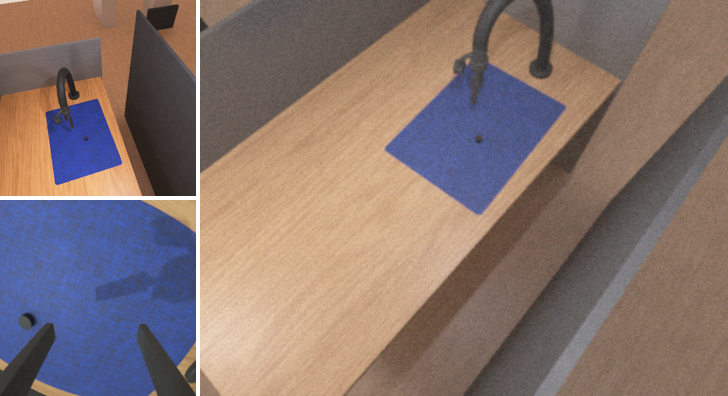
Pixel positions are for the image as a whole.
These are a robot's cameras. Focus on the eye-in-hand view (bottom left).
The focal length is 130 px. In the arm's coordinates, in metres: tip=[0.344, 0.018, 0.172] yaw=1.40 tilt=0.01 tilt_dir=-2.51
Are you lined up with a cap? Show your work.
Cap: pixel (26, 321)
Spot straight below the gripper: (99, 301)
Offset right in the picture: about -0.116 m
Offset up in the picture: about -0.034 m
Picture right, in the arm's axes = (cos(yaw), sin(yaw)) = (cos(1.40), sin(1.40)) = (0.170, 0.985)
Picture up, in the arm's axes = (-sin(yaw), cos(yaw)) = (-0.985, 0.170)
Move = offset right * picture right + offset up * picture up = -0.116 * (0.170, 0.985) + (-0.034) * (-0.985, 0.170) = (0.014, -0.120) m
New position = tip + move = (0.344, 0.018) + (0.014, -0.120) = (0.358, -0.102) m
Distance to move = sqrt(0.014^2 + (-0.120)^2) = 0.121 m
Lined up (within 0.02 m)? 0.121 >= 0.02, so no
